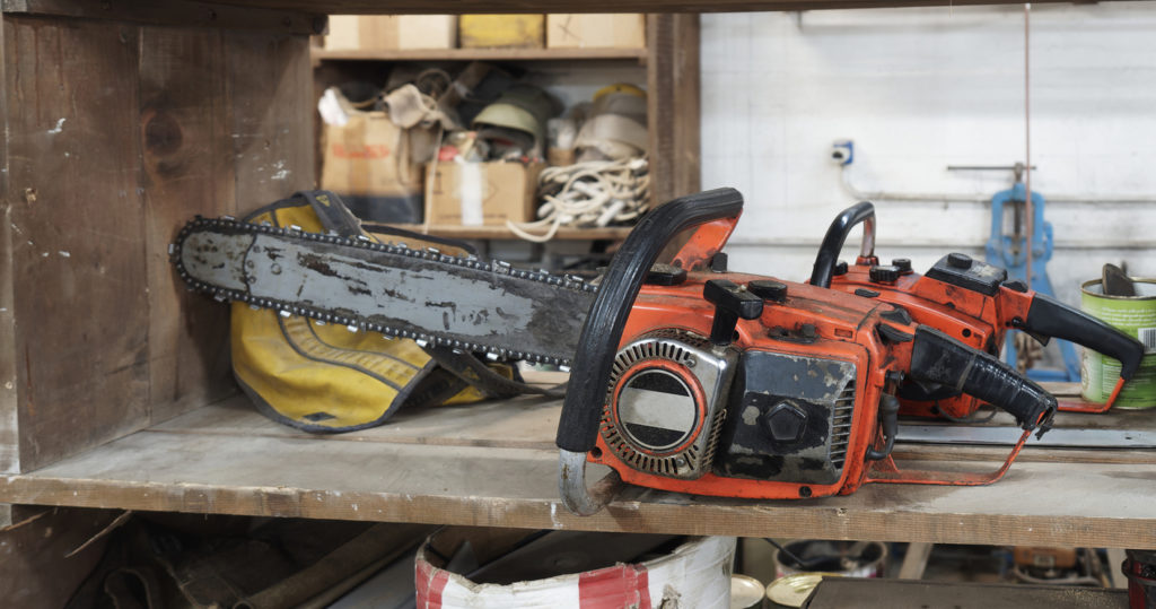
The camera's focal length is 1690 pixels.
the saw chain range from camera - 1.8 metres
the tool on shelf seen at (x=642, y=348) range from camera - 1.4 metres
the black handle grip seen at (x=621, y=305) range from camera - 1.4 metres
the blue metal stand range from camera - 3.2 metres
the chainsaw engine housing seen at (x=745, y=393) range from camera - 1.4 metres
the saw chain width, estimated - 0.1 metres
width of the chainsaw engine housing seen at (x=745, y=393) - 0.2 metres
width of the tool on shelf seen at (x=642, y=348) in scene - 0.3 metres
